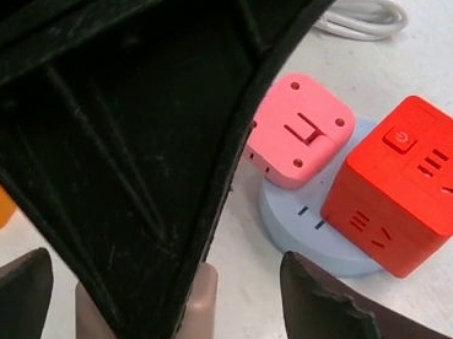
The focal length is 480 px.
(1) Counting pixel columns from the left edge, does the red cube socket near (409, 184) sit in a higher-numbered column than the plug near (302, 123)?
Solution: Yes
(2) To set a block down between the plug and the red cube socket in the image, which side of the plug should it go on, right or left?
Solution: Right
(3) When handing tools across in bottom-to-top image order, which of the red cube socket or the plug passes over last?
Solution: The plug
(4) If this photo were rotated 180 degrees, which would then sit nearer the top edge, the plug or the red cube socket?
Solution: The red cube socket
